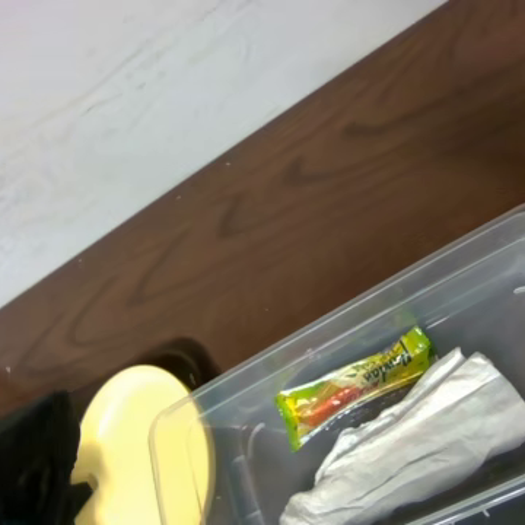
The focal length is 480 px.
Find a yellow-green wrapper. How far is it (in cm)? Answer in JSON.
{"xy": [311, 403], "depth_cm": 36.3}
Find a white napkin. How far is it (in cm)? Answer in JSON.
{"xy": [463, 420], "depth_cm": 32.1}
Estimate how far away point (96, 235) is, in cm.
59.4
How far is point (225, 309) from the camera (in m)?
0.476
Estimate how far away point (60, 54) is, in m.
0.391
